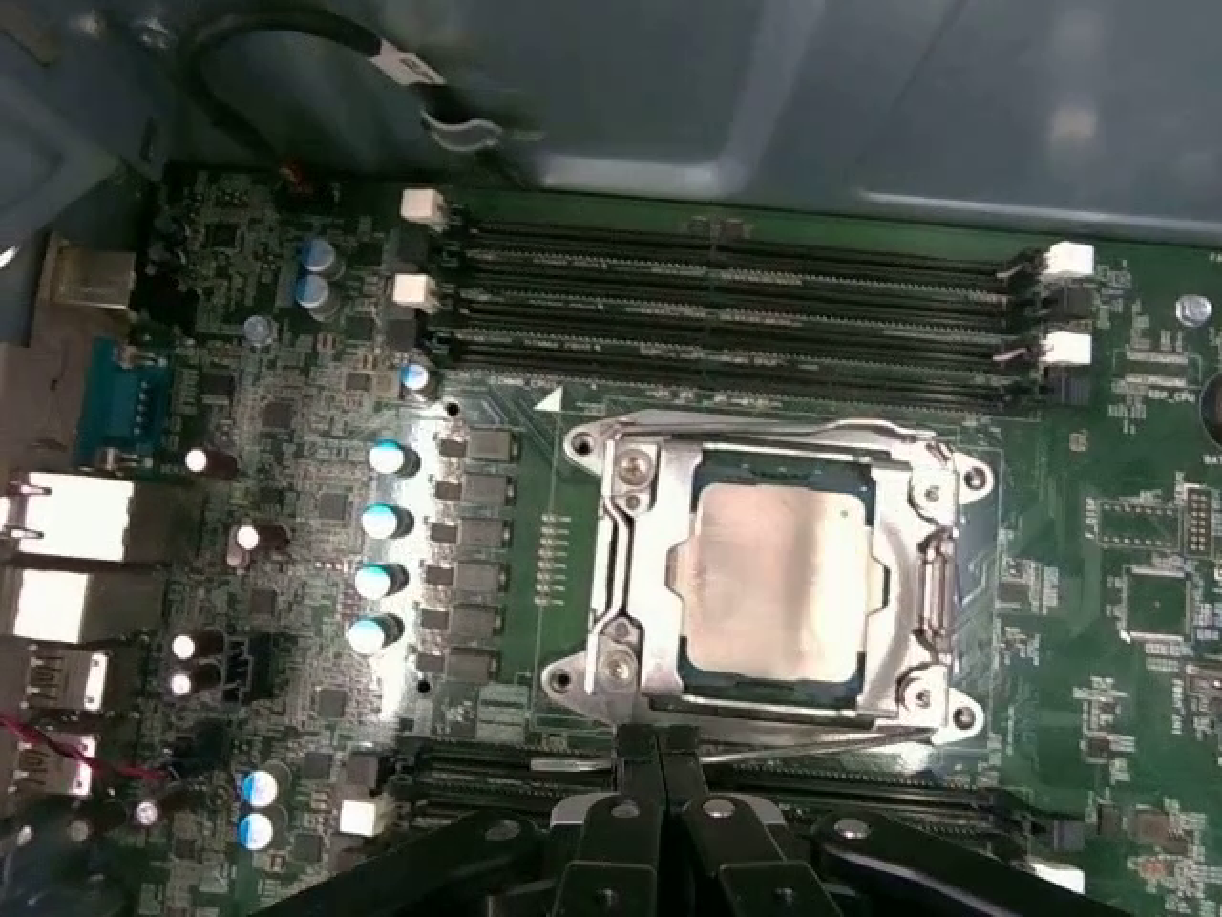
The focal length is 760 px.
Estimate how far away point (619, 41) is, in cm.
13.7
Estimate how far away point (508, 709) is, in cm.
17.6
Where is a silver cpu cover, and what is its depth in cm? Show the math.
Pixel: (760, 583)
Opposite edges: (595, 570), (956, 587)
Apparent span = sqrt((956 - 595)^2 + (587 - 570)^2) = 361 px
Actual span: about 8.3 cm
Distance = focal length * actual span / apparent span = 760 * 8.3 / 361 = 17.5 cm
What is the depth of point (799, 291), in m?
0.18
